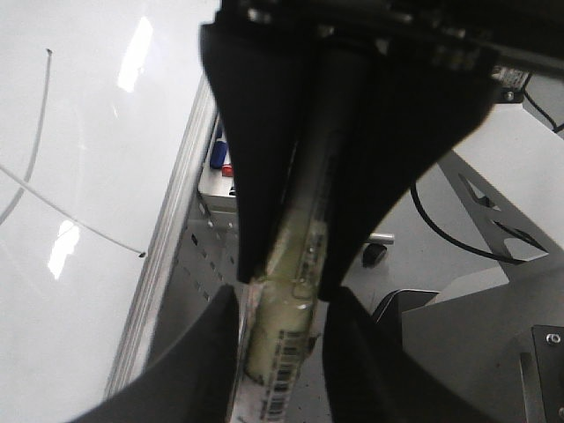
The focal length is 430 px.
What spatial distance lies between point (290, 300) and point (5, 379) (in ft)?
0.625

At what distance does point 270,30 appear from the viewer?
0.079 m

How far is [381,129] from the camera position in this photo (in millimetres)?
87

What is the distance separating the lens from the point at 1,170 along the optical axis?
0.814 ft

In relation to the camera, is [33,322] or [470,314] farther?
[470,314]

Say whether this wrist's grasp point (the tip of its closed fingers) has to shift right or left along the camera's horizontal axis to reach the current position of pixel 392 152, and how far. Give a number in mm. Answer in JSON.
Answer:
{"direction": "right", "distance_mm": 23}

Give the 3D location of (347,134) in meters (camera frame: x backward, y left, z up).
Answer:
(-0.094, -0.014, 0.013)

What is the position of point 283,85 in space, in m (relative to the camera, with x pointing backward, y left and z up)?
(-0.084, 0.000, 0.021)

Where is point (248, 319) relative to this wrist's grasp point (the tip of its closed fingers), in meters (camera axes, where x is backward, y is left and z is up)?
(-0.001, 0.009, -0.001)

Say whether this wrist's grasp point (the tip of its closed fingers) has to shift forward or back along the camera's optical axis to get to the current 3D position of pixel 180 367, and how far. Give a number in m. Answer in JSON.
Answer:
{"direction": "back", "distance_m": 0.042}

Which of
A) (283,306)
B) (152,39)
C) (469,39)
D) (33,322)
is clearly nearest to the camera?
(469,39)

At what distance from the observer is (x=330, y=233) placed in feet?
0.357

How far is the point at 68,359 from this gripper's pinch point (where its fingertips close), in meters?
0.179

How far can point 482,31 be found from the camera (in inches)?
3.08

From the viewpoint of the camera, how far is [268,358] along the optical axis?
11.1cm

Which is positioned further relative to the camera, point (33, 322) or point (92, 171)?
point (92, 171)

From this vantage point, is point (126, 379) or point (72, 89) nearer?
point (126, 379)

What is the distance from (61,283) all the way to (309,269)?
196 millimetres

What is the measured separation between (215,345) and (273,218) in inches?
1.42

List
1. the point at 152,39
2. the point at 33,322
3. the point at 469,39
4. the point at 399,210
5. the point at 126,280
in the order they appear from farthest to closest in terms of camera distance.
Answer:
the point at 399,210 > the point at 152,39 > the point at 126,280 > the point at 33,322 > the point at 469,39

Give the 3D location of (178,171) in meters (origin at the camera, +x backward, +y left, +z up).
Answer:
(-0.319, 0.076, 0.016)

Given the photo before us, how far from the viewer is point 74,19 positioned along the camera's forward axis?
12.08 inches

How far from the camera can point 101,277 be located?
10.40 inches

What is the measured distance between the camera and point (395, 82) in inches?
3.16

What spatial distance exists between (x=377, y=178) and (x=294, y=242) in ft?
0.088

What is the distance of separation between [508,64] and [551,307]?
1.394 feet

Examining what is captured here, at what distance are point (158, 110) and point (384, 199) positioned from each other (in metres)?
0.264
